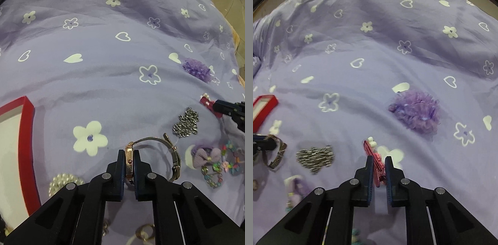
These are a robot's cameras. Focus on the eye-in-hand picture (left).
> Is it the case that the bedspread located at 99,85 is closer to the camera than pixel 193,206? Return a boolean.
False
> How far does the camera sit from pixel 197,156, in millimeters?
Approximately 133 mm.
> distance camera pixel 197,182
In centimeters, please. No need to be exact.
Approximately 12 cm.
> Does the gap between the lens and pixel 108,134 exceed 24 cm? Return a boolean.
False
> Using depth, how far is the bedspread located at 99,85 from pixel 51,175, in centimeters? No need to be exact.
Approximately 14 cm.
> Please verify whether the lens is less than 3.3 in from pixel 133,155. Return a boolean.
False
